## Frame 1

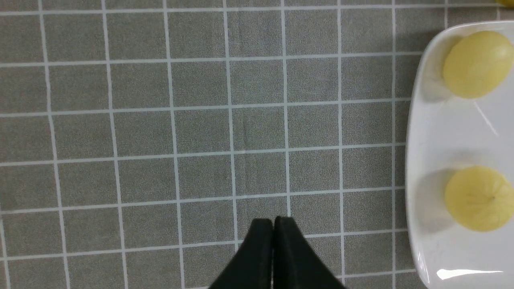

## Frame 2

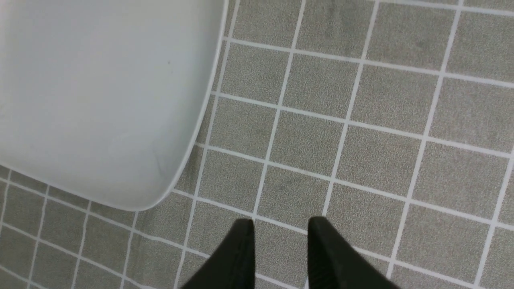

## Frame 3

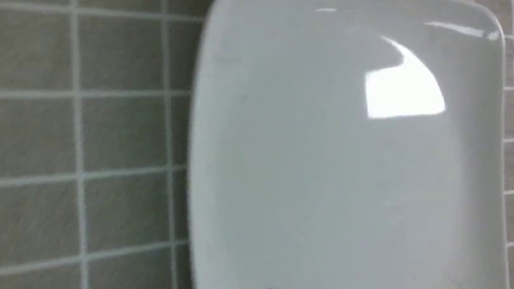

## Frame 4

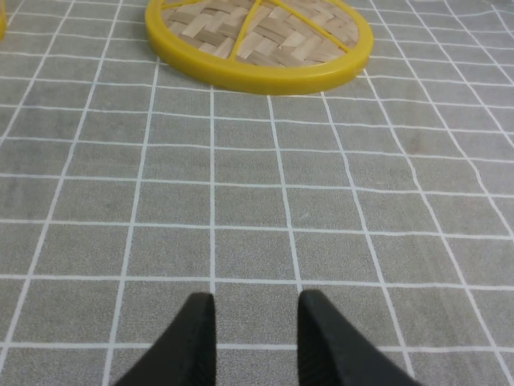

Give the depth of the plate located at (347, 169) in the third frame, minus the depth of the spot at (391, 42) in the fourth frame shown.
-6.0 inches.
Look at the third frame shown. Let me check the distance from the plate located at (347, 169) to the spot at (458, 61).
4.7 inches.
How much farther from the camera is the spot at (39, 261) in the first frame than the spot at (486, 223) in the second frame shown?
3.7 inches.
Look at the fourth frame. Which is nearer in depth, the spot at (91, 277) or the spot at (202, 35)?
The spot at (91, 277).
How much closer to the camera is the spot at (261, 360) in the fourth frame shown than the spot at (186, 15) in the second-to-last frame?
3.1 inches.
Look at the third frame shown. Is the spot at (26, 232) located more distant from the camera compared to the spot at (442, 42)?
No.
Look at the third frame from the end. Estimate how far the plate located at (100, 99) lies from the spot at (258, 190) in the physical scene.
6.0 inches.
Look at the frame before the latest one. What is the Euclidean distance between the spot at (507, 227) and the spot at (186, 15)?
11.4 inches.
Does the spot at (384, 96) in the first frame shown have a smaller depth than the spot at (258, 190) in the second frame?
No.
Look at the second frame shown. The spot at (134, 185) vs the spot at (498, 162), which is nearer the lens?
The spot at (498, 162).
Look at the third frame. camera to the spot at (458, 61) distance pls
16.1 inches.
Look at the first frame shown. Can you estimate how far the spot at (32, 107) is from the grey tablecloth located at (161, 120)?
4.0 inches.
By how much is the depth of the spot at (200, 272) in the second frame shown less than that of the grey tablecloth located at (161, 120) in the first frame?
8.8 inches.
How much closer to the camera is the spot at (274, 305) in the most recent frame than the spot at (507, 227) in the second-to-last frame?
7.2 inches.
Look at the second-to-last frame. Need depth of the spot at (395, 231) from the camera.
14.8 inches.
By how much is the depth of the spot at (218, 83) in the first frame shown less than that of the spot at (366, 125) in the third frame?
2.4 inches.
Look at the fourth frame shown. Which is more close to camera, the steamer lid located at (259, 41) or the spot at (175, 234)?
The spot at (175, 234).
